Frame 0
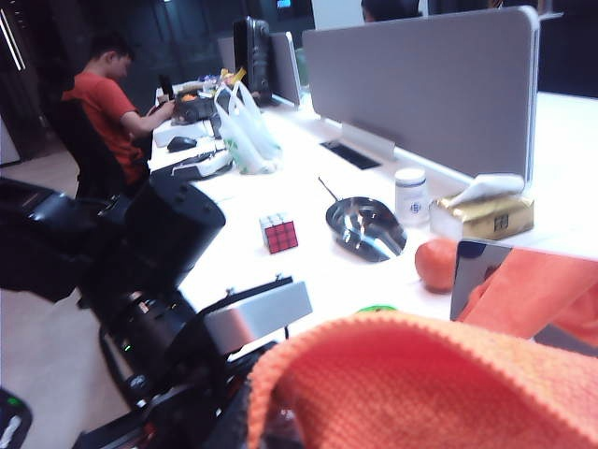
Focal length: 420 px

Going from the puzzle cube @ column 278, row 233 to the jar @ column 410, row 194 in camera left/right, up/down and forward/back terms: 23.9 centimeters right, 7.1 centimeters up and 0.8 centimeters back.
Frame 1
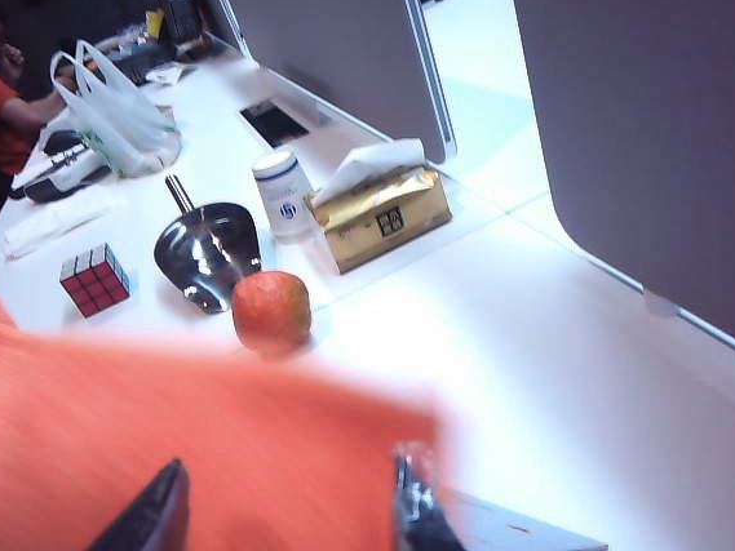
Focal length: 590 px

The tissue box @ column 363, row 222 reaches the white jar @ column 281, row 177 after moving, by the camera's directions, 9.3 centimeters left, 5.4 centimeters up and 8.5 centimeters forward.
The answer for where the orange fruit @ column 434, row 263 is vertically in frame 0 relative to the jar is down.
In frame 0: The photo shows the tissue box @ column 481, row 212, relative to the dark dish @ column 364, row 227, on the right.
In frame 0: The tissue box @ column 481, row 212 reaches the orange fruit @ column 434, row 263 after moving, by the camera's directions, 10.5 centimeters left, 7.1 centimeters down and 10.1 centimeters back.
